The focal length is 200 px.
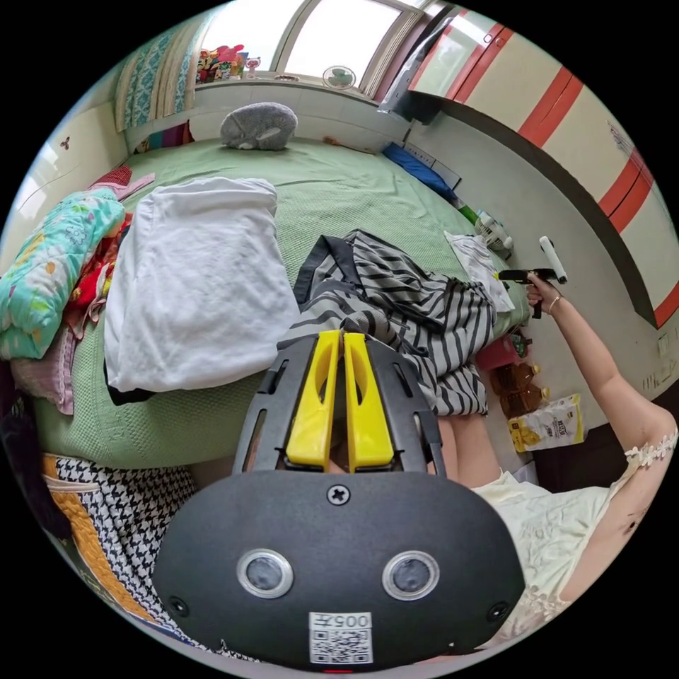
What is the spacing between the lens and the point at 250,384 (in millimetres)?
344

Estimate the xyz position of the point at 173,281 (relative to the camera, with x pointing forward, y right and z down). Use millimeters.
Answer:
(215, -243, -90)

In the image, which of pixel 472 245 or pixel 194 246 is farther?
pixel 472 245

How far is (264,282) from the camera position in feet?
1.075

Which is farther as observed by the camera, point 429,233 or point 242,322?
point 429,233

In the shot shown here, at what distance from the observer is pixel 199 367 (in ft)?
0.733

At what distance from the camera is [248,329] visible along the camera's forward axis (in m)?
0.294

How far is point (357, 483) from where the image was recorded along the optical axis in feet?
0.167

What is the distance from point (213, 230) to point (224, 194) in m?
0.095

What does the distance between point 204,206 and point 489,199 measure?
1.857 metres

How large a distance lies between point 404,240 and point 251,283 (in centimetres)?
60.7

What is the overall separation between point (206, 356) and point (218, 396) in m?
0.120

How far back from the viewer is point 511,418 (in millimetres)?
1230

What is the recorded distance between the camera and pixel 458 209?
1.284m

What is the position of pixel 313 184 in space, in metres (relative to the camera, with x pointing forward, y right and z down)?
(0.695, -0.123, -0.693)

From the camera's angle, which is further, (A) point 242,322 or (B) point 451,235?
(B) point 451,235

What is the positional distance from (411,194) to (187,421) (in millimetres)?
1448

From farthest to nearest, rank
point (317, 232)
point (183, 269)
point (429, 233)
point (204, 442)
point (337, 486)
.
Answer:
1. point (429, 233)
2. point (317, 232)
3. point (204, 442)
4. point (183, 269)
5. point (337, 486)

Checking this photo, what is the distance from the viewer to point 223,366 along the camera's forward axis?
0.252 m

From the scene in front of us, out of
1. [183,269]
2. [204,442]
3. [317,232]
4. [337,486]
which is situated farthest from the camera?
[317,232]

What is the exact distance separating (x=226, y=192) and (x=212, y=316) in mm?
269

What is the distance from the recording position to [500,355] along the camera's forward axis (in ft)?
3.783

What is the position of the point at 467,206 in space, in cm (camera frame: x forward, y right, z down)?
(123.1, 105.6, -115.8)
